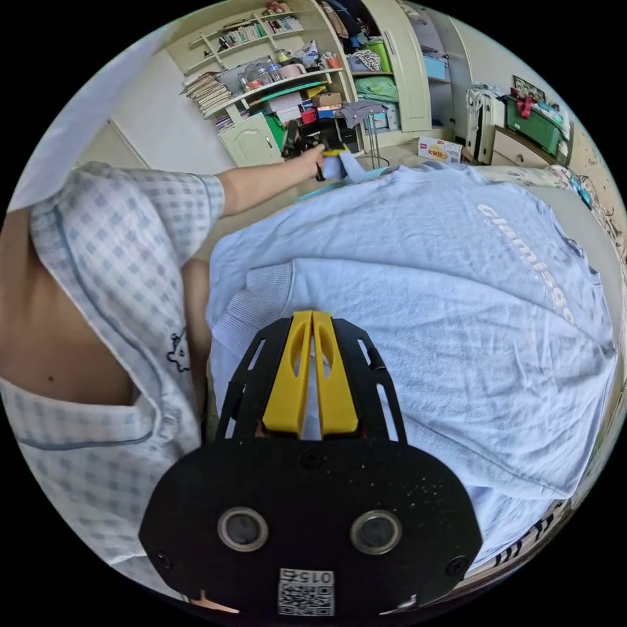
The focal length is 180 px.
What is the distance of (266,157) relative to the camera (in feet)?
4.429

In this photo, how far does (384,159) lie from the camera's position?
1241 mm
